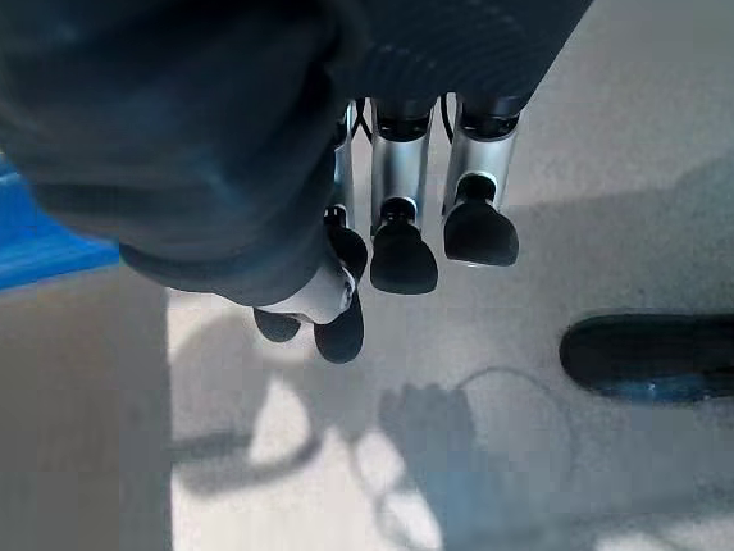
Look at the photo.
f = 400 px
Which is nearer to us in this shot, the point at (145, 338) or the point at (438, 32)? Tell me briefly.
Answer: The point at (438, 32) is the nearer one.
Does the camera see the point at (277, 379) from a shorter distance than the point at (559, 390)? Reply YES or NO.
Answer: NO
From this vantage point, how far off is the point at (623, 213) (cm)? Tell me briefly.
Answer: Its depth is about 42.6 centimeters.
